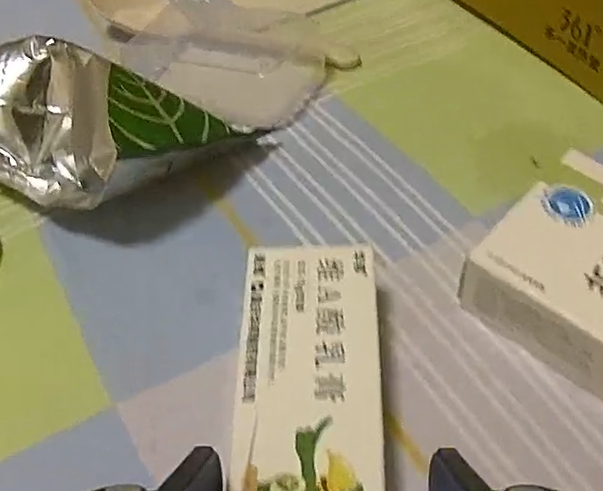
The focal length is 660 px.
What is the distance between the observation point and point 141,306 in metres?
0.225

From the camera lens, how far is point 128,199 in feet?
0.858

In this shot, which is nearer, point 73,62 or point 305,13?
point 73,62

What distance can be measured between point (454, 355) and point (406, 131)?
0.373 ft

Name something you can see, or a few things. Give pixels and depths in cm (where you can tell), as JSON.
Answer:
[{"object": "long white ointment box", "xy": [306, 437], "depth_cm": 15.1}, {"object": "clear plastic tray", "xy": [236, 66]}, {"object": "torn foil pouch", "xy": [51, 118], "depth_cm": 25.3}]

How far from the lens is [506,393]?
0.192m

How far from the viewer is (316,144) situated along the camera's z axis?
10.89 inches

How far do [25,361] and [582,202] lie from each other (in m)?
0.200

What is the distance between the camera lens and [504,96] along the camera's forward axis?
0.294 m

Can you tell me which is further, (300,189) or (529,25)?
(529,25)

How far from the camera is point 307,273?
0.606 ft

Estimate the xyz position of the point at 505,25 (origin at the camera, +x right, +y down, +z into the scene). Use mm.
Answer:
(108, -120, 326)

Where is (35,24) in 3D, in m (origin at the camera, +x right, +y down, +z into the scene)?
(-0.167, -0.141, 0.374)

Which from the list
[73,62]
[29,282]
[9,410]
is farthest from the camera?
[73,62]

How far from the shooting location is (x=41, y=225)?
0.840ft

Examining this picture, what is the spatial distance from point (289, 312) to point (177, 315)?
0.198 ft

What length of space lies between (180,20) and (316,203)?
0.157 metres

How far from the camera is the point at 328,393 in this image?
0.159 metres
